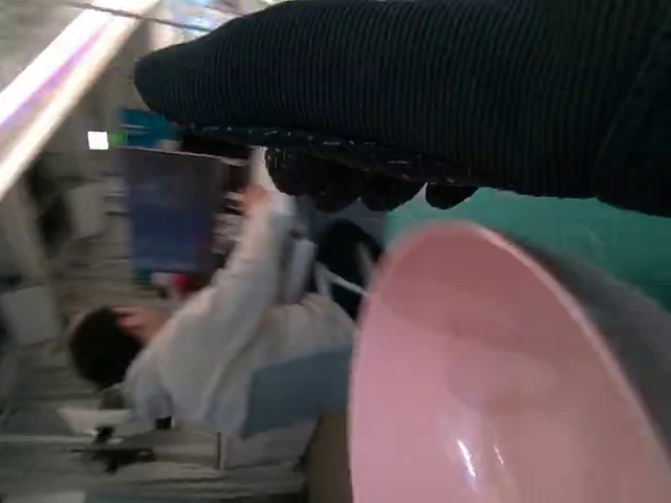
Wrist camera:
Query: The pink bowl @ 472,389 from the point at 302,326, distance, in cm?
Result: 87.0 centimeters
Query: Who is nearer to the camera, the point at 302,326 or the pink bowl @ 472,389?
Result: The pink bowl @ 472,389
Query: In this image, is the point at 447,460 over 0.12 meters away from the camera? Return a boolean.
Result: True
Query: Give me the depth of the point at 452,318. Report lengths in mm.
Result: 190 millimeters
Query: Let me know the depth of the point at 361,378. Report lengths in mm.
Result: 231 millimeters
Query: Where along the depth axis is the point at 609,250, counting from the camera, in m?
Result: 0.215 meters
